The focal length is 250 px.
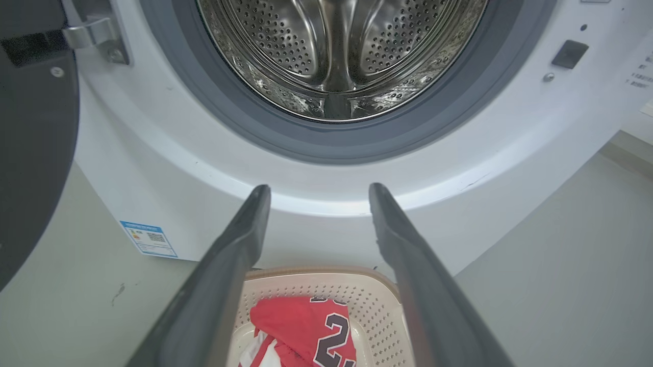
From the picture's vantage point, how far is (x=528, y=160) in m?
0.269

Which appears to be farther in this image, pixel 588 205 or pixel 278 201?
pixel 588 205

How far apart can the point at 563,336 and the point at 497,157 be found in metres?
0.530

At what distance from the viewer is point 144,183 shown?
32.9 centimetres

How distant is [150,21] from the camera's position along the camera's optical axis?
0.212 meters

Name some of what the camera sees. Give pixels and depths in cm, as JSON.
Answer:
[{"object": "metal hinge bracket", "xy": [96, 37], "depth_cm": 20.4}]

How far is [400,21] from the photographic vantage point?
1.779 feet

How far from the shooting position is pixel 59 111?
0.198 meters

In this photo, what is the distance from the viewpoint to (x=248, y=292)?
38.2 cm

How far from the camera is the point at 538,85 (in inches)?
9.12

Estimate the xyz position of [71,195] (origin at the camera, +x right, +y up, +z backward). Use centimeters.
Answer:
(-58.7, -4.5, -56.1)

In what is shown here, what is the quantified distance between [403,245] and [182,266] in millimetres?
545

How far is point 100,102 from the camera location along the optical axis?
0.248 metres

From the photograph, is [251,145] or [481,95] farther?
[251,145]

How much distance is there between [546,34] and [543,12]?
2.1 centimetres

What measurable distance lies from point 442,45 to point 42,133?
0.638m

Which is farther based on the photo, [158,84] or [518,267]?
[518,267]

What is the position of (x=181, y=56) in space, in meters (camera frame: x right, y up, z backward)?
(-0.134, 0.114, -0.233)
